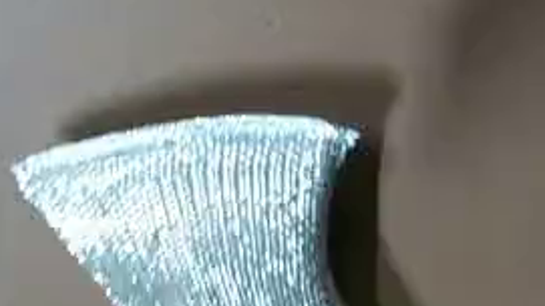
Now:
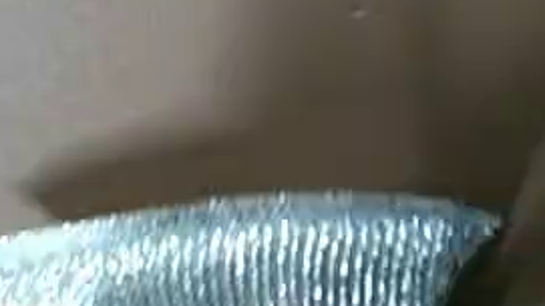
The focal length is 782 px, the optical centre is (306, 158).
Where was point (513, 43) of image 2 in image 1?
[368, 38]
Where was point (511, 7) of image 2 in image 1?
[364, 16]
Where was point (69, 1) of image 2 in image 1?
[101, 13]
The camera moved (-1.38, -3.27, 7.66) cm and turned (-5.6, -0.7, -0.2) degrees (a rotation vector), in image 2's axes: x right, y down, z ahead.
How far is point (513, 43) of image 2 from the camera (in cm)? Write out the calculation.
In image 1: (368, 38)
Lens distortion: small
Corrected for the turn = (368, 38) rotated by (5.6, 0.7, 0.2) degrees = (380, -42)
Parallax in x = 380 − 513 = -133 px
Pixels from centre = 380 − 306 = 74 px
Depth = (focal length × move right − pixels from centre × move ahead) ÷ parallax = (782 × (-1.38) − 74 × 7.66) ÷ (-133) = (-1079.16 − 566.84) ÷ (-133) = -1646 ÷ (-133) = 12.4 cm
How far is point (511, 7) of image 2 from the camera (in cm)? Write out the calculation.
In image 1: (364, 16)
Lens distortion: small
Corrected for the turn = (364, 16) rotated by (5.6, 0.7, 0.2) degrees = (376, -65)
Parallax in x = 376 − 511 = -135 px
Pixels from centre = 376 − 306 = 70 px
Depth = (focal length × move right − pixels from centre × move ahead) ÷ parallax = (782 × (-1.38) − 70 × 7.66) ÷ (-135) = (-1079.16 − 536.2) ÷ (-135) = -1615.36 ÷ (-135) = 12.0 cm
